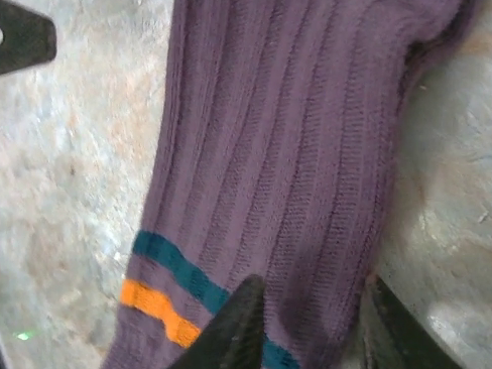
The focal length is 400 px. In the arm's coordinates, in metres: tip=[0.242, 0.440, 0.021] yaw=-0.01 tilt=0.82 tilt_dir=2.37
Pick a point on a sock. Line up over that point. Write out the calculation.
Sock: pixel (302, 6)
Spot straight below the gripper: (311, 294)
Gap right in the image ~ 0.001 m
Gap up in the image ~ 0.069 m
Image right, in the arm's axes = (cos(yaw), sin(yaw)) = (cos(-0.01), sin(-0.01)) = (1.000, -0.010)
Image up, in the arm's axes = (-sin(yaw), cos(yaw)) = (0.010, 1.000)
Move = gap right * image right + gap up * image up = 0.001 * (1.000, -0.010) + 0.069 * (0.010, 1.000) = (0.002, 0.069) m
New position = tip + move = (0.242, 0.440) + (0.002, 0.069) = (0.244, 0.509) m
Length of the move = sqrt(0.002**2 + 0.069**2) = 0.069 m
Lined up already (within 0.02 m)? 0.069 >= 0.02, so no
